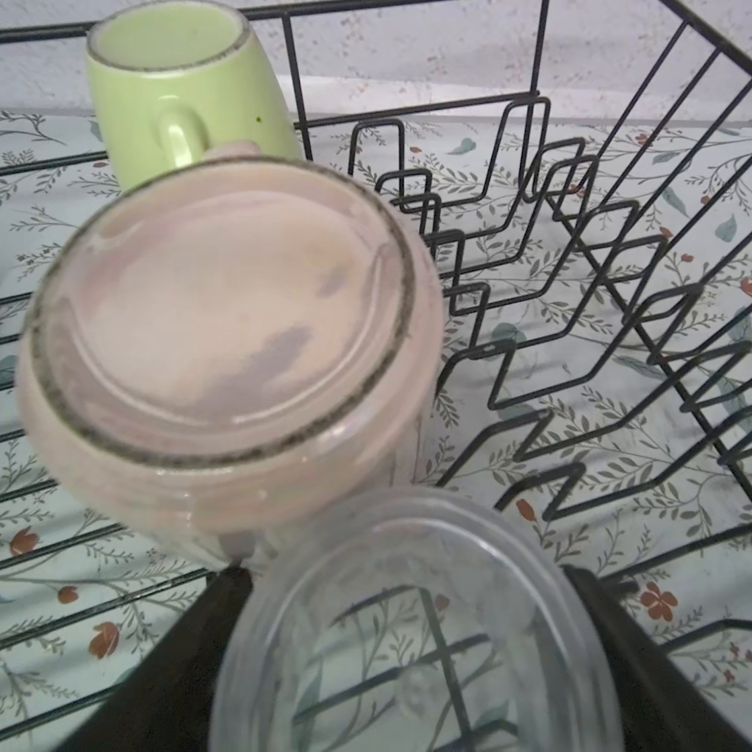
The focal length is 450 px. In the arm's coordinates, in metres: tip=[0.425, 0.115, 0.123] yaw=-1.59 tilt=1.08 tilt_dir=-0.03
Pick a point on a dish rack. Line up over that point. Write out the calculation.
Dish rack: pixel (557, 453)
Where the gripper would land: (403, 594)
Offset right in the image ≈ 0.081 m
Offset up in the image ≈ 0.073 m
Image right, in the arm's axes = (cos(yaw), sin(yaw)) = (cos(-1.59), sin(-1.59)) = (-0.019, -1.000)
Image up, in the arm's axes = (-sin(yaw), cos(yaw)) = (1.000, -0.019)
Move = offset right × image right + offset up × image up = 0.081 × (-0.019, -1.000) + 0.073 × (1.000, -0.019) = (0.071, -0.082) m
Target = tip + move = (0.425, 0.115) + (0.071, -0.082) = (0.496, 0.033) m
Distance to move = √(0.071² + (-0.082)²) = 0.108 m
Already lined up (within 0.02 m)? 0.108 ≥ 0.02, so no
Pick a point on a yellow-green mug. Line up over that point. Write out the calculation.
Yellow-green mug: pixel (185, 91)
Where the gripper would land: (403, 594)
Offset right in the image ≈ -0.074 m
Offset up in the image ≈ 0.138 m
Image right, in the arm's axes = (cos(yaw), sin(yaw)) = (cos(-1.59), sin(-1.59)) = (-0.019, -1.000)
Image up, in the arm's axes = (-sin(yaw), cos(yaw)) = (1.000, -0.019)
Move = offset right × image right + offset up × image up = -0.074 × (-0.019, -1.000) + 0.138 × (1.000, -0.019) = (0.139, 0.071) m
Target = tip + move = (0.425, 0.115) + (0.139, 0.071) = (0.564, 0.186) m
Distance to move = √(0.139² + 0.071²) = 0.156 m
Already lined up (within 0.02 m)? 0.156 ≥ 0.02, so no
